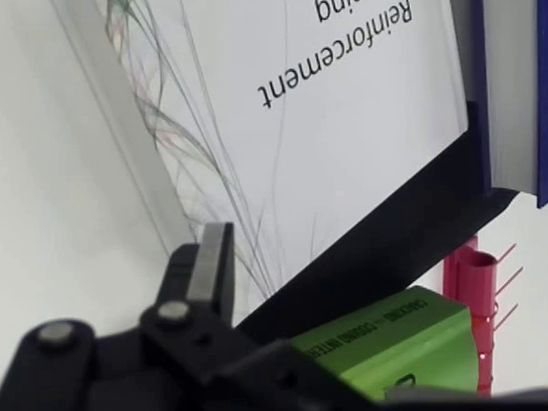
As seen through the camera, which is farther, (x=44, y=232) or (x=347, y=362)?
(x=347, y=362)

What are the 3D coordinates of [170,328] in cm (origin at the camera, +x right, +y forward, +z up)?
(-1.8, 11.1, -2.1)

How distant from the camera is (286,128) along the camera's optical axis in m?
0.268

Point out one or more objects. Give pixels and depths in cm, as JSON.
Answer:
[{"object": "thick white paper book", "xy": [272, 38], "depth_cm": 25.2}, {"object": "boxy green book", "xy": [411, 356], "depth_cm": 36.5}]

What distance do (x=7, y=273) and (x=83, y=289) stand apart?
33mm

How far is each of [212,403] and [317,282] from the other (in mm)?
269

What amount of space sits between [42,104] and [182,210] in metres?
0.065

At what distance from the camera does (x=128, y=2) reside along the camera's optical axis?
0.209m

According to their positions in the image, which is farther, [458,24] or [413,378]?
[413,378]

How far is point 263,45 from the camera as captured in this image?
0.250 metres

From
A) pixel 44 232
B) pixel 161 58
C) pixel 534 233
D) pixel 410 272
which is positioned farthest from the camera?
pixel 534 233

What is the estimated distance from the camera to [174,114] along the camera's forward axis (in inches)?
9.09

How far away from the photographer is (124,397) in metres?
0.109

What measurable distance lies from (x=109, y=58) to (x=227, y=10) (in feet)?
0.166

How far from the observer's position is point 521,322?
574 mm

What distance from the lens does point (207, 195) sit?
0.250 m

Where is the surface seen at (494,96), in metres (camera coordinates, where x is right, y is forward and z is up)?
(0.117, 0.336, 0.058)

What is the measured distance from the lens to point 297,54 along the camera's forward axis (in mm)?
262
